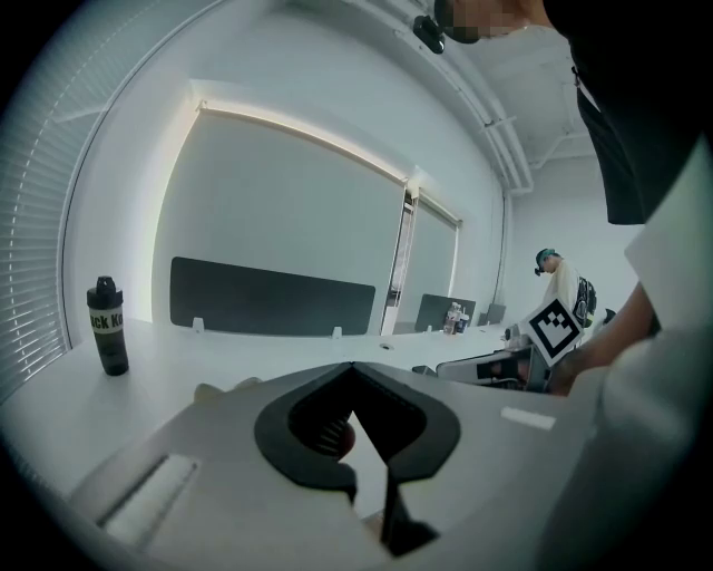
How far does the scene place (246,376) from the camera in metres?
0.35

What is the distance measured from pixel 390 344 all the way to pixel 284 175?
3.075 feet

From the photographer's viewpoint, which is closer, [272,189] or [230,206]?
[230,206]

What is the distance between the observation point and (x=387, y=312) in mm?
1212

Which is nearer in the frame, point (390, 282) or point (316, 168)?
point (316, 168)

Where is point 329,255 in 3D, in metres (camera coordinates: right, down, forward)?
(-0.132, -0.143, 0.846)

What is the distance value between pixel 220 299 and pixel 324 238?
53.8 cm

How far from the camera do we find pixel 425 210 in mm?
1231

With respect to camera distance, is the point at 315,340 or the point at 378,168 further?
the point at 378,168

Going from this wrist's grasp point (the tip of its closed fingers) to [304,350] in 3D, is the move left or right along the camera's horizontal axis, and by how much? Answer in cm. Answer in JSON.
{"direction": "left", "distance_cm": 18.4}

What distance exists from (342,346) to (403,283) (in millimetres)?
708

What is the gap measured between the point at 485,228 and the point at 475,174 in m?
0.59

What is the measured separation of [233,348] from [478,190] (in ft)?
7.52

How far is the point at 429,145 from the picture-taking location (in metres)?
0.95

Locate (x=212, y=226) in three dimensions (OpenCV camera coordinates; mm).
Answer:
(-597, -238, 560)

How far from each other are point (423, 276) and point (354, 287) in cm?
80.5

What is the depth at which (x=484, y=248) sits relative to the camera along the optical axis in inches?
61.17

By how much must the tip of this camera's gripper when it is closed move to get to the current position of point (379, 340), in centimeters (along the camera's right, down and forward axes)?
(10.8, 22.0, 66.8)

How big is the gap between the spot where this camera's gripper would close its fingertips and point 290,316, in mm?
558

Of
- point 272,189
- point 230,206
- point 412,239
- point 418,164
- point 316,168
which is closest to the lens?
point 230,206

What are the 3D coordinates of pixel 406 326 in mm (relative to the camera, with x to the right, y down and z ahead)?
(395, 329, 1249)

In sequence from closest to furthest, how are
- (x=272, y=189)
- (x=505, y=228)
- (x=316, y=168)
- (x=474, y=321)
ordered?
(x=272, y=189) < (x=316, y=168) < (x=474, y=321) < (x=505, y=228)

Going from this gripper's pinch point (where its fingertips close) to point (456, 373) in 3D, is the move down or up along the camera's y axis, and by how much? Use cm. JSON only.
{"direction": "down", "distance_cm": 6.1}

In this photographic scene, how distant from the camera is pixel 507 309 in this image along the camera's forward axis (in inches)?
78.05

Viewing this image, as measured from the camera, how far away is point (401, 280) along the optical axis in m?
1.18

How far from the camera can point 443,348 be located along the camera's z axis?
787mm

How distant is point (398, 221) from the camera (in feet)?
3.44
